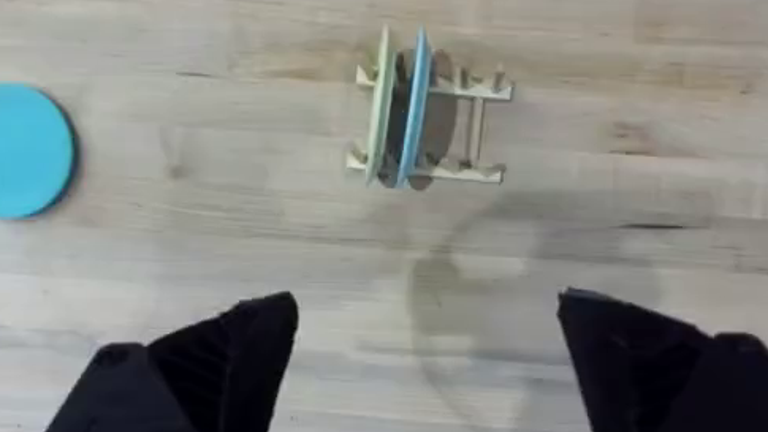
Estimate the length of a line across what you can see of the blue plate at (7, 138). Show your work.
Real size ≈ 11.4 cm
Edges: (7, 84), (7, 217)
Apparent size = 217 - 84 = 133 px
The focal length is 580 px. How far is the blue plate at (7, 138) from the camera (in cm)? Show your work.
Depth = focal length * real size / apparent size = 580 * 11.4 / 133 = 49.7 cm
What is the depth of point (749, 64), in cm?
47.2
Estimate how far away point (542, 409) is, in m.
0.491
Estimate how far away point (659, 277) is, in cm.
48.2
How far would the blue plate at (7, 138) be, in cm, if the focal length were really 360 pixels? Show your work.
Depth = focal length * real size / apparent size = 360 * 11.4 / 133 = 30.9 cm
